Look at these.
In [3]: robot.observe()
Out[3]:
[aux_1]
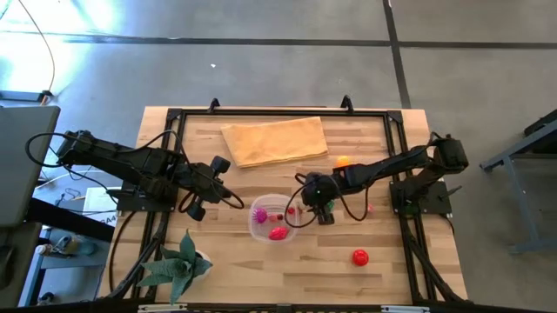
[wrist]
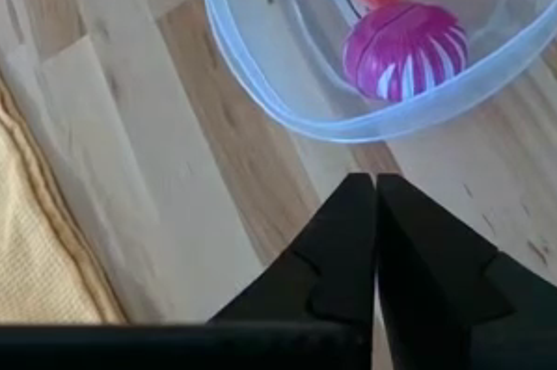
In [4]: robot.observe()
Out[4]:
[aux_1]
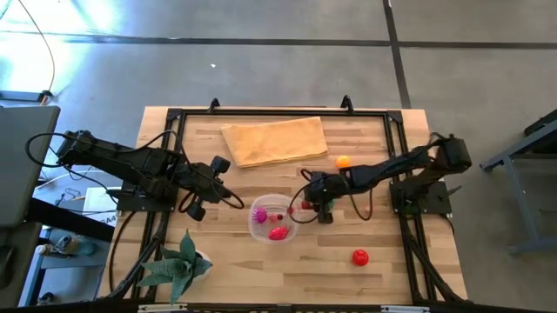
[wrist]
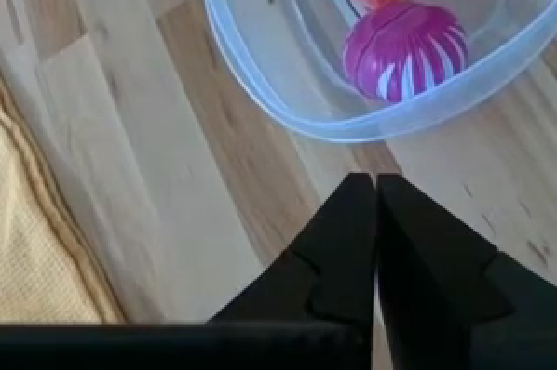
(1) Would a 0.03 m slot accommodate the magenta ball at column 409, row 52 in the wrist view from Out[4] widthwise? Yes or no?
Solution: no
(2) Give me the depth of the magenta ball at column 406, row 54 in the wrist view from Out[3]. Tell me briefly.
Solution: Somewhere near 0.263 m.
